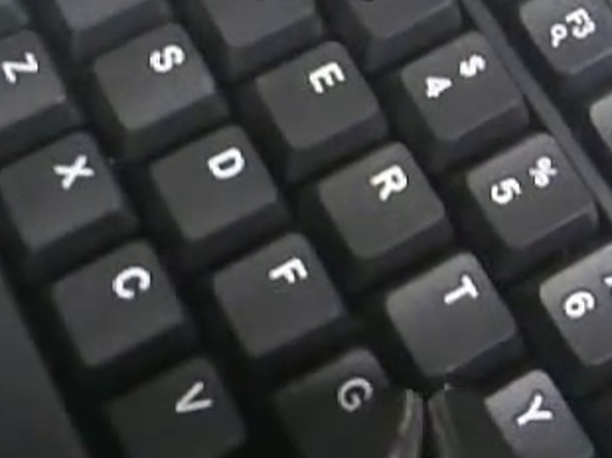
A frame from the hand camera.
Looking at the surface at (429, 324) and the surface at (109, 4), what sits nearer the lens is the surface at (429, 324).
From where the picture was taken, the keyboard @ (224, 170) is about 6 inches away.
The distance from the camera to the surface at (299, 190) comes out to 5 inches.
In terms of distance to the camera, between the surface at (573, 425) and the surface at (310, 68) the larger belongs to the surface at (310, 68).
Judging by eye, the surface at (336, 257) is 5 inches from the camera.
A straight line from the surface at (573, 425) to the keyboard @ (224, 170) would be 2 inches long.
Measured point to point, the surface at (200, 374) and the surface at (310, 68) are 2 inches apart.
